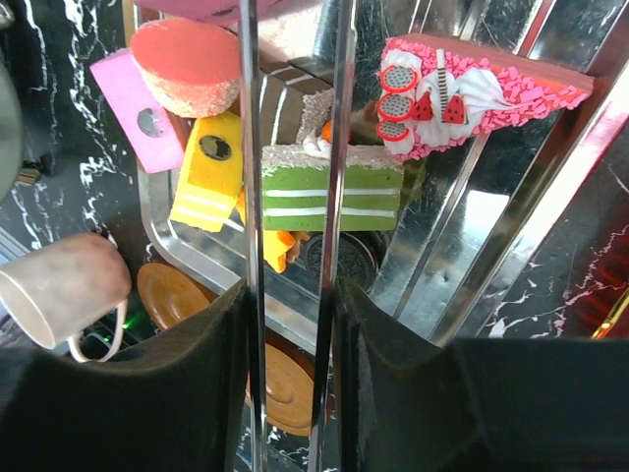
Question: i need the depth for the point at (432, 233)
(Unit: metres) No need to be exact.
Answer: 0.20 metres from the camera.

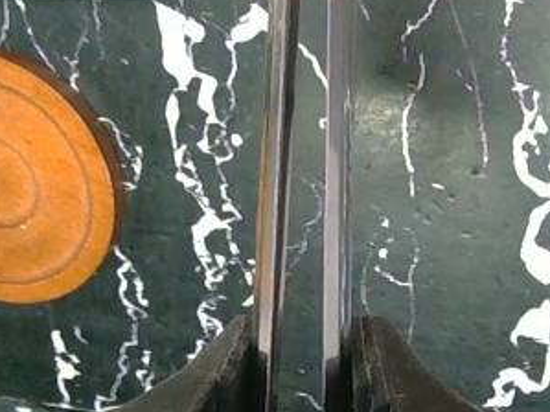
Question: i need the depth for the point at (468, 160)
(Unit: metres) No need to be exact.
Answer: 0.27 metres from the camera.

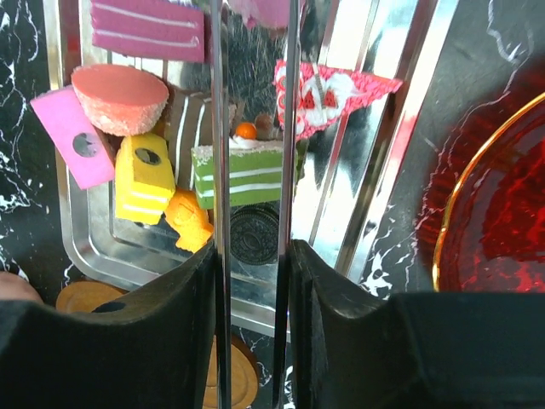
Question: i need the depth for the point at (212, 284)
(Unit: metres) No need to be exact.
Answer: 0.12 metres from the camera.

